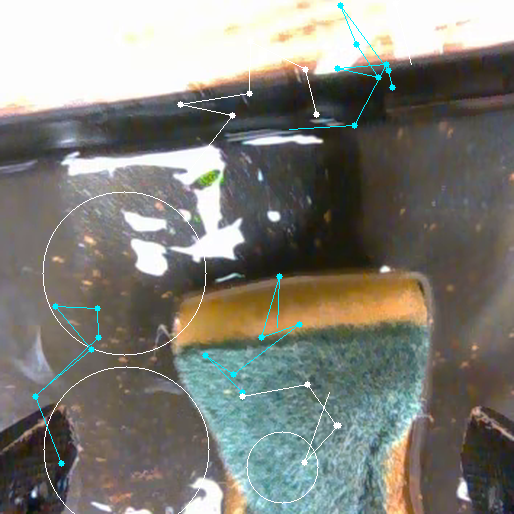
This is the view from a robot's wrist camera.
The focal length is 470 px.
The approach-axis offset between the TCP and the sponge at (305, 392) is 0.3 inches.
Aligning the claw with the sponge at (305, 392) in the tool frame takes 0.3 inches right and 0.1 inches up.
